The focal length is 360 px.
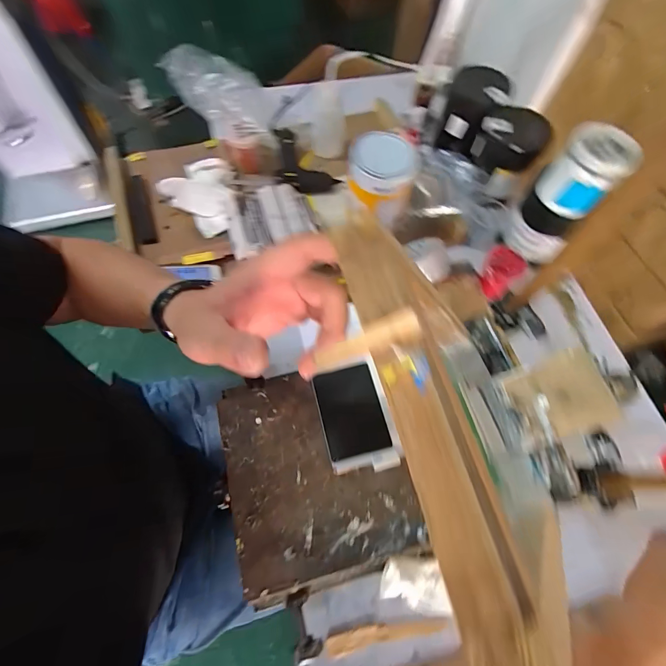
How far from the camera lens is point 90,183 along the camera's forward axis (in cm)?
142.6

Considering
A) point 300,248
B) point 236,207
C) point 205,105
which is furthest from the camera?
point 205,105

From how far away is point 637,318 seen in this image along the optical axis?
1.208 m

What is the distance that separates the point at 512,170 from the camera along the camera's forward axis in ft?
2.128

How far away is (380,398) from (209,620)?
375mm

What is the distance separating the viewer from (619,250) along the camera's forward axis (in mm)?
1195

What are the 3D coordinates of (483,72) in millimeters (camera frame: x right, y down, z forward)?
(284, -493, 673)

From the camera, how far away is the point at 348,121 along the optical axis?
817 millimetres

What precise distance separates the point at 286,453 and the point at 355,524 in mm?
117

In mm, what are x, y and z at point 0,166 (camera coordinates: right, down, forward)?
(-1238, -620, 1324)

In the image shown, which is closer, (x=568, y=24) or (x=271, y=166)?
(x=271, y=166)

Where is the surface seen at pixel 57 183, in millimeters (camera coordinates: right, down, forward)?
(-1082, -588, 1399)

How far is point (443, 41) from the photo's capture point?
790mm

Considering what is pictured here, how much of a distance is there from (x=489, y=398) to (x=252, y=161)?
2.051ft

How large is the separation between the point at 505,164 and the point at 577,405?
501 mm

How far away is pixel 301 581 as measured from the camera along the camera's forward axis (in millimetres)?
401

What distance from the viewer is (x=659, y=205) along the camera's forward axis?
1047 mm

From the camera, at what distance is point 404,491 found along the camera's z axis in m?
0.433

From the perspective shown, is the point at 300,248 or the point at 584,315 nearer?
the point at 300,248

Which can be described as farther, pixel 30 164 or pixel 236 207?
pixel 30 164

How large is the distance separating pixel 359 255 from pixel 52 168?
173.6 cm

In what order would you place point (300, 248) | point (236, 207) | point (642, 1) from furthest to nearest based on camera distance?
point (642, 1) > point (236, 207) > point (300, 248)

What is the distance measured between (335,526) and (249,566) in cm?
10.6
